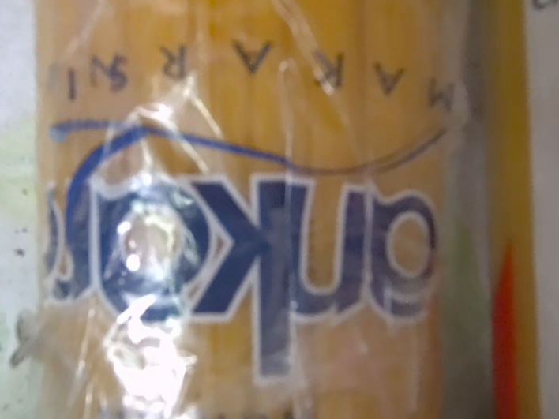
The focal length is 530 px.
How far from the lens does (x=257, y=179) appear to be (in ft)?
0.21

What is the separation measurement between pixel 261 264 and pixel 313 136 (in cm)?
1.6

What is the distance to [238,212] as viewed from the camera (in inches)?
2.54

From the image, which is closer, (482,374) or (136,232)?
(136,232)

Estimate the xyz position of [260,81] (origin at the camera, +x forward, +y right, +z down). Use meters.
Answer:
(0.065, -0.003, -0.014)

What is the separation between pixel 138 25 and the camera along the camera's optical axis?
0.06 meters

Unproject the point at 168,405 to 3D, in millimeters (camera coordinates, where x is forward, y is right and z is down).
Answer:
(64, -14, 23)

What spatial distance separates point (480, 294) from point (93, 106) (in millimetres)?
74

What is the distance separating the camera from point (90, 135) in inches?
2.58

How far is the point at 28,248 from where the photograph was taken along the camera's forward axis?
0.10 meters

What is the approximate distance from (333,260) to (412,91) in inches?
0.94

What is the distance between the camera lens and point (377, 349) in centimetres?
7.1

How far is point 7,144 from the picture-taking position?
0.10 metres

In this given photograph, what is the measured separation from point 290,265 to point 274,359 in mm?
11

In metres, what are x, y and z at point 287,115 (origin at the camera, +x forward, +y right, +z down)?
(0.065, 0.001, -0.011)

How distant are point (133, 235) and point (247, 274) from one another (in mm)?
15

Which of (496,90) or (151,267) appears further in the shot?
(496,90)

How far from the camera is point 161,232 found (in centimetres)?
6.4

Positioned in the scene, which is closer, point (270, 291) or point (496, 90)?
point (270, 291)

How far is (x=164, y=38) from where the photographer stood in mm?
64

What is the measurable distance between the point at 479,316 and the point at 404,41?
0.05 m
